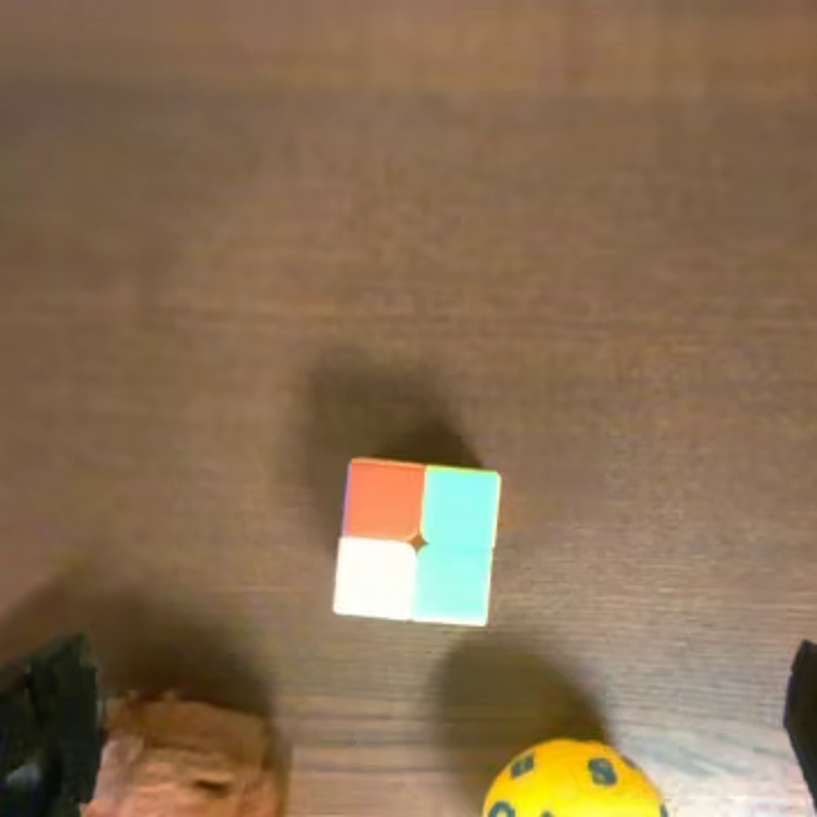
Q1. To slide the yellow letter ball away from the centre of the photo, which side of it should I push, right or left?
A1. left

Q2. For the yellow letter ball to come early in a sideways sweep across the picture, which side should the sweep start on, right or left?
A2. right

